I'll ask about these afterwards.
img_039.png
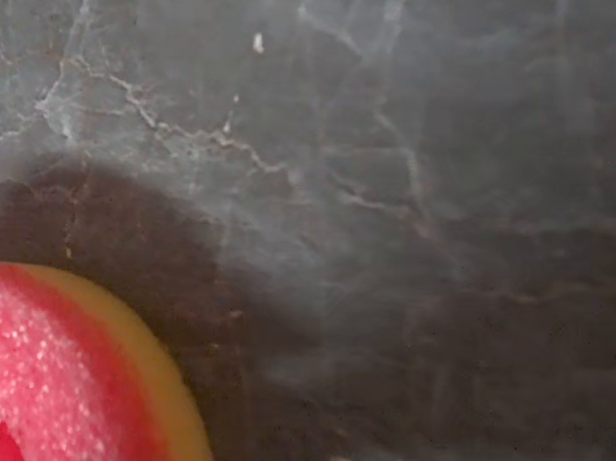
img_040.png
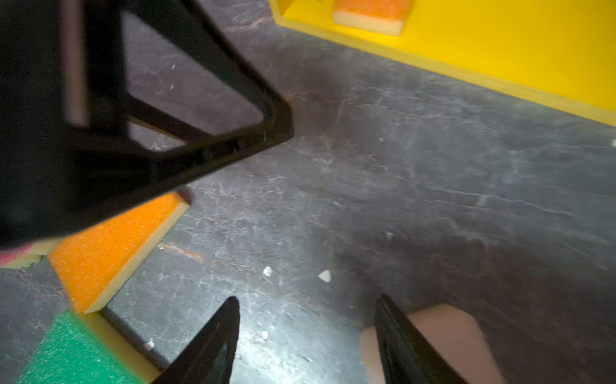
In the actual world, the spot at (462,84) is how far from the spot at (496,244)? Approximately 0.133 metres.
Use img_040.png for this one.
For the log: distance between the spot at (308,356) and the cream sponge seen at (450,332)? It's about 0.096 metres.
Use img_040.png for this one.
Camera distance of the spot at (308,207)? Maybe 0.190 metres.
